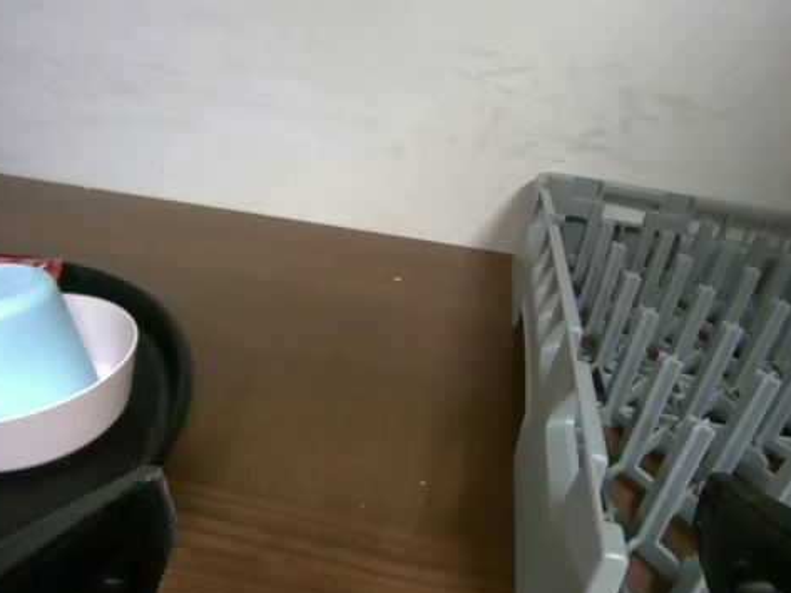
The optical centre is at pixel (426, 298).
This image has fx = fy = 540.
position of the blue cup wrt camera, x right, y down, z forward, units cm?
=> -20.4, 3.2, 26.2
